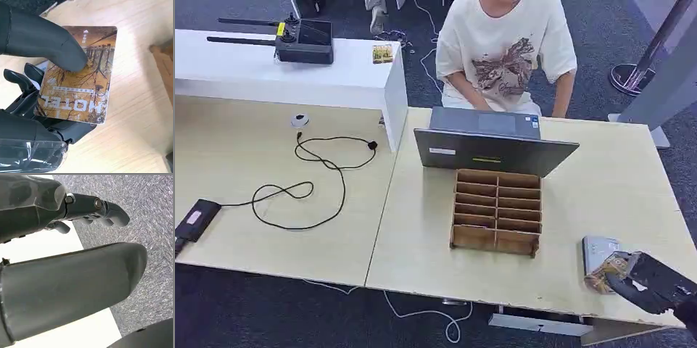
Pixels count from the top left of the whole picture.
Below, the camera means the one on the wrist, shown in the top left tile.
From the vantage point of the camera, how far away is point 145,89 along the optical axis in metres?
0.288

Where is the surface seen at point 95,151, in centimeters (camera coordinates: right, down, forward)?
(1.8, 14.0, 33.2)

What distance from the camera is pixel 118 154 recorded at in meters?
0.348

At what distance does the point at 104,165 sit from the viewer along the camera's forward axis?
35.4cm

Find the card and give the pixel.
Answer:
(79, 85)

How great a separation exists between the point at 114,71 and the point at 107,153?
18.8 centimetres

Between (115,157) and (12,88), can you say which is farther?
(115,157)

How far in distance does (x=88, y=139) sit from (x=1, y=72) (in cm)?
20.3

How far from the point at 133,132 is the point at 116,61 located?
0.164 m

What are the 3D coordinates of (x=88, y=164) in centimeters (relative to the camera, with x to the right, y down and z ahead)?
(0.5, 17.4, 34.4)

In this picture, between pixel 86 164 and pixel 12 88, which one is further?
pixel 86 164

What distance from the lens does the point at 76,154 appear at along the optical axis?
32.5cm

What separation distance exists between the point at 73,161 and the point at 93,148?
0.054 metres

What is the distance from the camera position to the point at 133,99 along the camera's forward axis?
29.5cm

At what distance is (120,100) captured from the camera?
0.293 m

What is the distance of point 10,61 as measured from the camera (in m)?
0.227

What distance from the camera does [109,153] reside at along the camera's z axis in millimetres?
342
